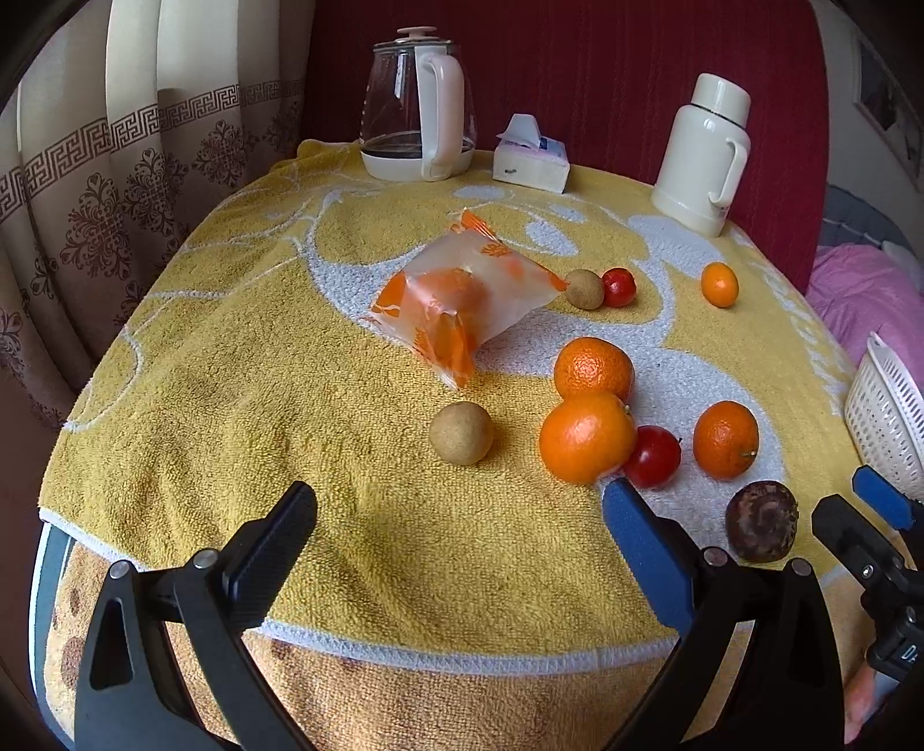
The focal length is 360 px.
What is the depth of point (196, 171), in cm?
45.8
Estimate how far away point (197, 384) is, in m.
0.159
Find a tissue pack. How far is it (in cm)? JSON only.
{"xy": [532, 162], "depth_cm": 37.1}
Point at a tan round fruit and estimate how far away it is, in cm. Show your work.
Pixel: (461, 434)
Opposite edges: (435, 451), (490, 416)
Span in pixels = √((490 − 435)² + (451 − 416)²) = 65 px
Actual span ≈ 2.6 cm
Depth = focal length × actual span / span in pixels = 360 × 2.6 / 65 = 14.4 cm
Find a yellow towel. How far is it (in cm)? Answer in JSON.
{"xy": [243, 405], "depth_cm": 15.6}
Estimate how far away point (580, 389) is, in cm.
15.4
